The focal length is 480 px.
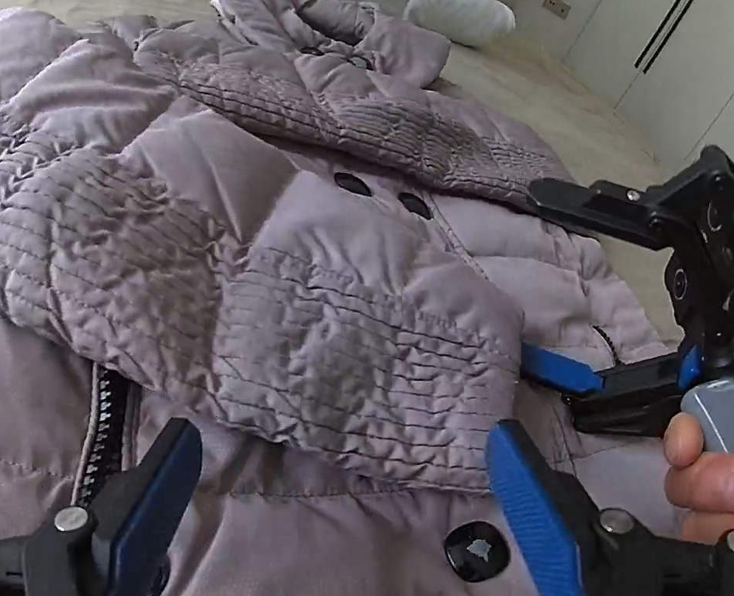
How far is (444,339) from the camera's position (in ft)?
0.660

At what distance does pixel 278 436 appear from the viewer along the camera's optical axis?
6.21 inches

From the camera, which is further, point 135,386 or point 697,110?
point 697,110

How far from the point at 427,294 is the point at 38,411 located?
6.40 inches

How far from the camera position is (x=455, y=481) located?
0.178 metres

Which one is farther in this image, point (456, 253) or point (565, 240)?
point (565, 240)

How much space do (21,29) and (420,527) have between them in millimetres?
316

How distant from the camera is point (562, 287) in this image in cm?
32.3

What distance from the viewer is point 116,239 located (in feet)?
0.504

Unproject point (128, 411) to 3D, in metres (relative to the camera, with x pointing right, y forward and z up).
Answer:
(-0.080, 0.143, -0.039)

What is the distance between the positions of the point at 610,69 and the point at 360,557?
2545 mm

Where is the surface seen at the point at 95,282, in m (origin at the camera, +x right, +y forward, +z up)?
(-0.092, 0.144, 0.005)

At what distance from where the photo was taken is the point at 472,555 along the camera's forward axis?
16.6 centimetres

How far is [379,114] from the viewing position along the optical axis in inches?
13.46

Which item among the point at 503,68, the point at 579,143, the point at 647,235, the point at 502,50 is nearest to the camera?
the point at 647,235

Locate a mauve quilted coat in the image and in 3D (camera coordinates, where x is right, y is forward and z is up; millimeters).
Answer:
(216, 256), at (-60, 182, 16)

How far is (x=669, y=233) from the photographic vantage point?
141 millimetres

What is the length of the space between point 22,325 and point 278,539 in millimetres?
116
